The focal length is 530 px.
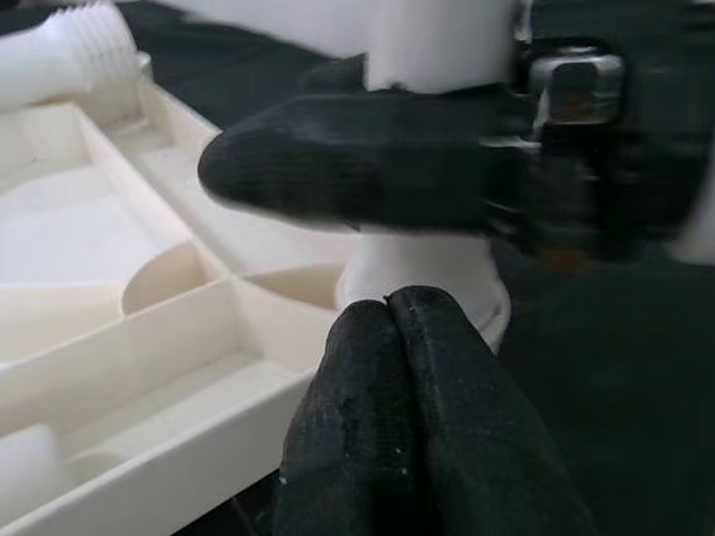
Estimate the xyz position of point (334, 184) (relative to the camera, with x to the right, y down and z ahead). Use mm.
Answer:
(-4, -15, 93)

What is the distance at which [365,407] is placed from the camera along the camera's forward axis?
62 mm

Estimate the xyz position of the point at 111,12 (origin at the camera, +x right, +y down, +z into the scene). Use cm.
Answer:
(-15.6, -16.2, 33.4)

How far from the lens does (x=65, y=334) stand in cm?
19.0

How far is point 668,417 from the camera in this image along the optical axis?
0.614 feet

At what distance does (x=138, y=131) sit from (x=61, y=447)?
0.768ft

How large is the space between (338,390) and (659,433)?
0.163 m

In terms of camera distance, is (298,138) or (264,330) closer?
(298,138)

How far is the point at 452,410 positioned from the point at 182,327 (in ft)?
0.434

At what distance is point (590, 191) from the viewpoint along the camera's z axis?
3.49 inches

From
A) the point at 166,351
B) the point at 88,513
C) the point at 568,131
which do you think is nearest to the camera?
the point at 568,131

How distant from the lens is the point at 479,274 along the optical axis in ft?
0.511

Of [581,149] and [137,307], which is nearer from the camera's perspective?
[581,149]

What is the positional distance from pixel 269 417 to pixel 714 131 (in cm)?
11.3

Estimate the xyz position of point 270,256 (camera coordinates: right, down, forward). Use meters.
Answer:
(-0.038, -0.005, 0.230)

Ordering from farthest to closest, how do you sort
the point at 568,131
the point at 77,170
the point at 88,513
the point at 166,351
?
the point at 77,170
the point at 166,351
the point at 88,513
the point at 568,131

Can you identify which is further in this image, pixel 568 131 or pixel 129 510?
pixel 129 510

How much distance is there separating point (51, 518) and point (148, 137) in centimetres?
26.9

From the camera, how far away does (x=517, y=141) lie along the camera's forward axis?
0.089m

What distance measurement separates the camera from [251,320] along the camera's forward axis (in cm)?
18.2

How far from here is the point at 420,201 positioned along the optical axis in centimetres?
9.3

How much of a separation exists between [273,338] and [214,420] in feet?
0.193

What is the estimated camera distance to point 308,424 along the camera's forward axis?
2.56 inches
